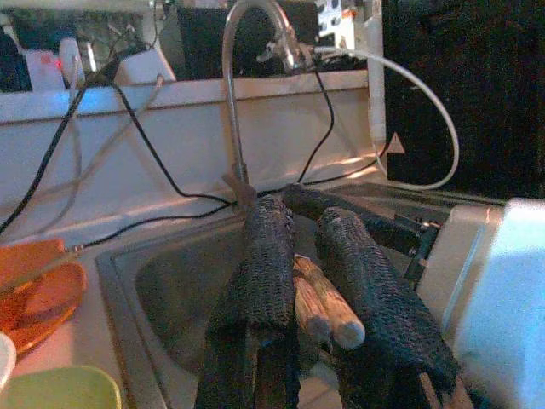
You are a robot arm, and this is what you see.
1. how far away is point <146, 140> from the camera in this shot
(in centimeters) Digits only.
48.8
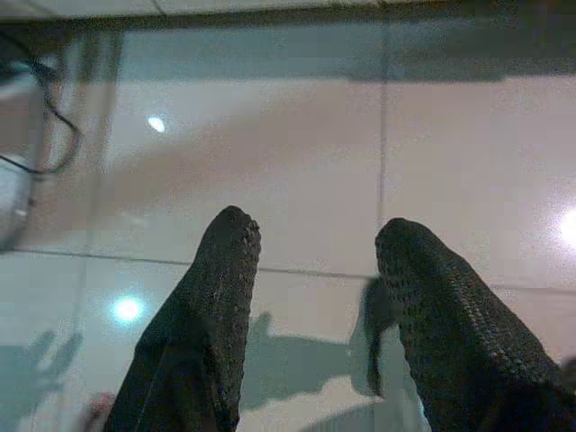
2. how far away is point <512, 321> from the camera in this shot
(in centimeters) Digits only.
6.4
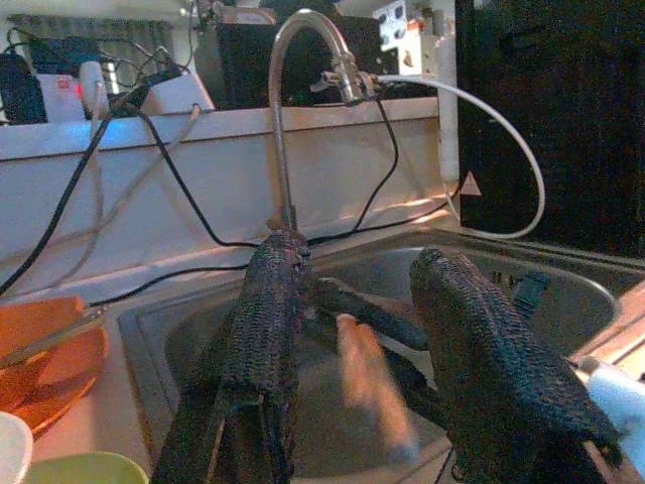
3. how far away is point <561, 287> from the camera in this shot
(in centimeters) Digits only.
51.6
